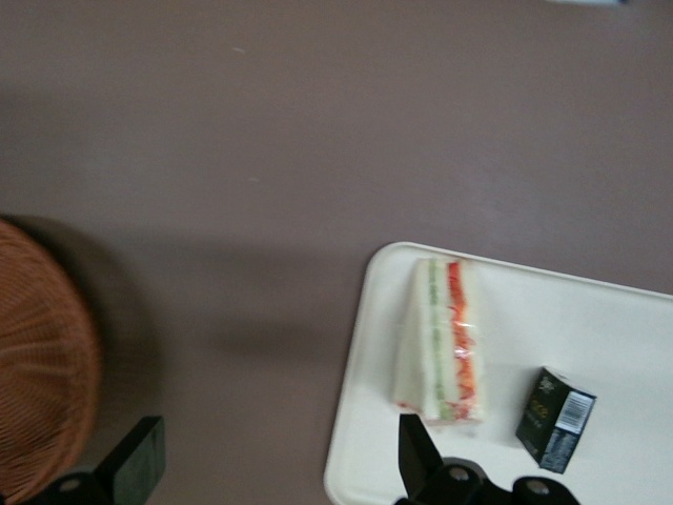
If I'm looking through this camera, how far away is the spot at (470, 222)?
14.9 in
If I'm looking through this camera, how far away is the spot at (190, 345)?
15.6 in
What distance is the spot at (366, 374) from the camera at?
15.3 in
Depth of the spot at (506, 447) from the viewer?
15.3 in
